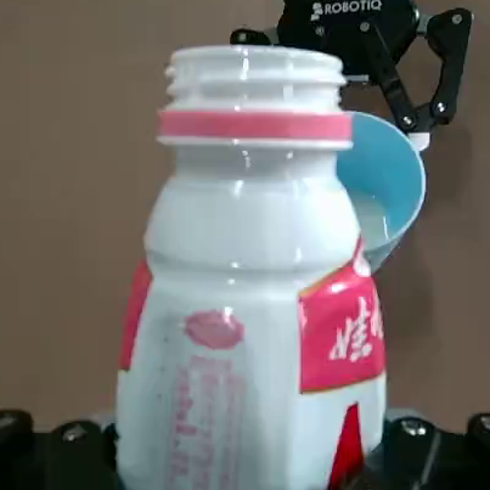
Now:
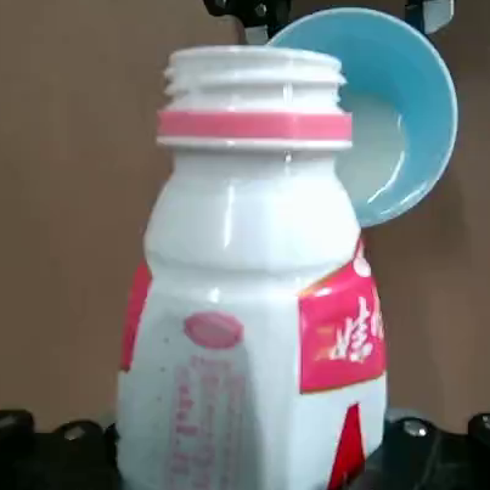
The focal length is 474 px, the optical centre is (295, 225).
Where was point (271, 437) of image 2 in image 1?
moved
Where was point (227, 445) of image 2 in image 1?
moved
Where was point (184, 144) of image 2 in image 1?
on the gripper
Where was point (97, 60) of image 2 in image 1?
[158, 160]
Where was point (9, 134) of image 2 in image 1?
[69, 204]
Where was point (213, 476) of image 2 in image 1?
moved
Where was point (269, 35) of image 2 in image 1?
hidden
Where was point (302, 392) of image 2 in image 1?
moved
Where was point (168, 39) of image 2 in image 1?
hidden
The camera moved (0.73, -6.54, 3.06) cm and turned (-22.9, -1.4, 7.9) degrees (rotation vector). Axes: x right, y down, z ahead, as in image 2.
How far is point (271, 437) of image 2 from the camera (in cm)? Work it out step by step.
Same point in image 1: it moved, so can't triangulate
Depth by eye ~ 8.3 cm
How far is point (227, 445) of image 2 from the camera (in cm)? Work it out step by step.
Same point in image 1: it moved, so can't triangulate
Depth by eye ~ 8.4 cm
